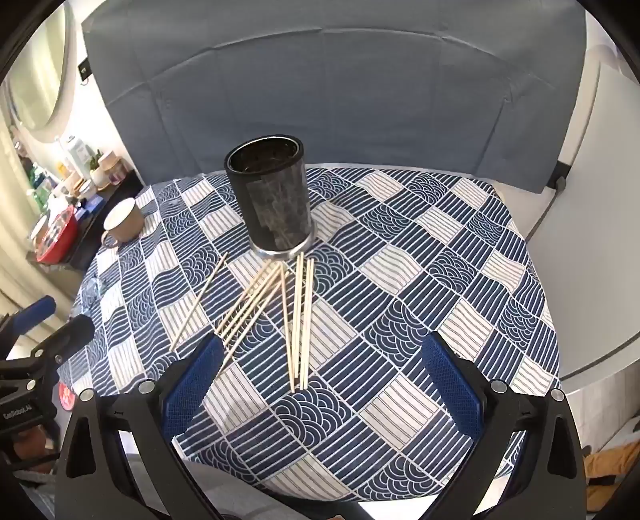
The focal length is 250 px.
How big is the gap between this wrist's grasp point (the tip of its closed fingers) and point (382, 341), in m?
0.20

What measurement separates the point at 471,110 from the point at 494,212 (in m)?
0.23

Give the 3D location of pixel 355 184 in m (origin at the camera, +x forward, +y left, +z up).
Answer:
(0.493, -0.076, 0.173)

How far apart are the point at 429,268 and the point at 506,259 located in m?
0.17

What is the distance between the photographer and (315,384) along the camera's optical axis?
0.28m

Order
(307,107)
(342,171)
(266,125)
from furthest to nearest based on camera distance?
(342,171) > (266,125) > (307,107)

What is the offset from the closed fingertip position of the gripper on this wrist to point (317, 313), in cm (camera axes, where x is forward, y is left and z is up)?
(20.9, 0.4, -2.8)

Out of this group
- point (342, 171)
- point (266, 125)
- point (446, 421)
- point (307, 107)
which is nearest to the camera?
point (446, 421)

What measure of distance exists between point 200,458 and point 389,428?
246mm

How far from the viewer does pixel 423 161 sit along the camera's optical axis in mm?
492

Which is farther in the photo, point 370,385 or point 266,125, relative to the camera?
point 266,125

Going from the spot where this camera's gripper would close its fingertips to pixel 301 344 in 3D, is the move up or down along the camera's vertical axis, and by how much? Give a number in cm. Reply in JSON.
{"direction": "down", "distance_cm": 6.6}

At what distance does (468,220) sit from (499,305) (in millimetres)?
188

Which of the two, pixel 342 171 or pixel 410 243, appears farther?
pixel 342 171

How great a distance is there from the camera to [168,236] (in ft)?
1.48

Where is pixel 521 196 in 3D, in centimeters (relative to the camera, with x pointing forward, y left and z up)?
(47.8, -54.5, 18.9)

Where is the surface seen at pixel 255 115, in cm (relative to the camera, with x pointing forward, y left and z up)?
(43.8, 13.4, 32.1)

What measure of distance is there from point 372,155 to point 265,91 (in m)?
0.27

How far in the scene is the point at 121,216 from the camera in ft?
1.39

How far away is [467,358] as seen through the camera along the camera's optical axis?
27.6 cm

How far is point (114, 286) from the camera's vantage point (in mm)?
391

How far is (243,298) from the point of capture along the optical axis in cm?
35.9

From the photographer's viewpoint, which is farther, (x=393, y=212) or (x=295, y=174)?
(x=393, y=212)

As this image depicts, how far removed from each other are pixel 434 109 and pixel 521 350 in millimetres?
463

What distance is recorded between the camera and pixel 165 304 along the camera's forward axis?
0.36 m

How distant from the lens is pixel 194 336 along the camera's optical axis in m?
0.33

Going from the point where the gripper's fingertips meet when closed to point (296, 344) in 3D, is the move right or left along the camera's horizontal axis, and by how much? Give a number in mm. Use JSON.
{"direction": "left", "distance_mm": 31}
